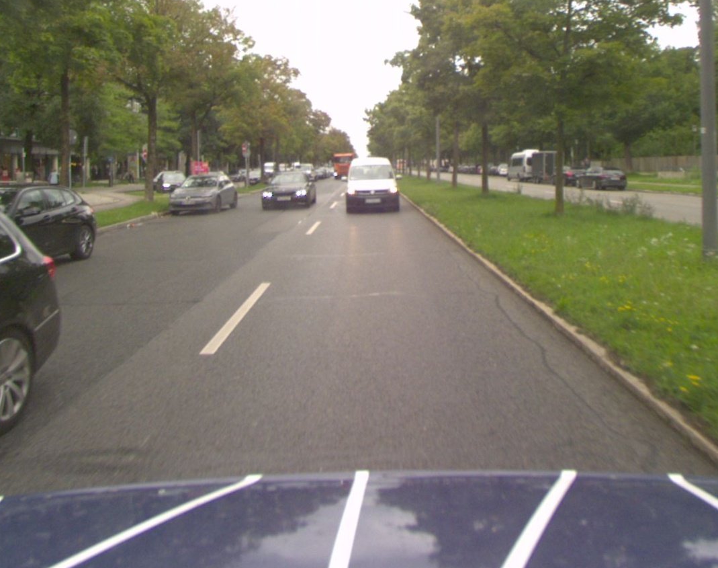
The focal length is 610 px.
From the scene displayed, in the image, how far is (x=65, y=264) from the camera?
1179 cm

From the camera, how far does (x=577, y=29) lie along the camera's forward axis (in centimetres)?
1265

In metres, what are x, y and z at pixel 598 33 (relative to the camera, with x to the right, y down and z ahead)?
(4.69, -4.85, 11.21)

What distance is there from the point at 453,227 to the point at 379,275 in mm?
4558

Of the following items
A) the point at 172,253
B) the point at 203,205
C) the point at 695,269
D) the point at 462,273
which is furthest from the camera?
the point at 203,205

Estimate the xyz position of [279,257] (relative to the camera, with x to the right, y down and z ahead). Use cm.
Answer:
(-146, -52, 1137)

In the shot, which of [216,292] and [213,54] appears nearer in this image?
[216,292]

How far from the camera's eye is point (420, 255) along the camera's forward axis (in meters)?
11.1

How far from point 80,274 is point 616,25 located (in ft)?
35.6

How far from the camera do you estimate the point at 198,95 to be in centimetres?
2872

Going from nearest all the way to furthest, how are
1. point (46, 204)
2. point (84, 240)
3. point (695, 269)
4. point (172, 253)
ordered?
point (695, 269)
point (46, 204)
point (84, 240)
point (172, 253)

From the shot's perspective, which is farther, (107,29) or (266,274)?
(107,29)

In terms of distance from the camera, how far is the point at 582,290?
678 cm

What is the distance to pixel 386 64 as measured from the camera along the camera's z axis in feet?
95.2

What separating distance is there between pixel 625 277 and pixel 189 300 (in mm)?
5405

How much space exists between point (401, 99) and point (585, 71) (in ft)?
96.4

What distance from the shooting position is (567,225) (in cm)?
1219

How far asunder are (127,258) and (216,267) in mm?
2871

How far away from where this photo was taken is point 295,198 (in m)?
22.8

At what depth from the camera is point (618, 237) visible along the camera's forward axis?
10.4m

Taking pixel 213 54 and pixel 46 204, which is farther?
pixel 213 54

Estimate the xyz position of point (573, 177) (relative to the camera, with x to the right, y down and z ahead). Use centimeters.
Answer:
(1477, -742, 4146)

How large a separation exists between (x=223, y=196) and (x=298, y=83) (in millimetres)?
34295
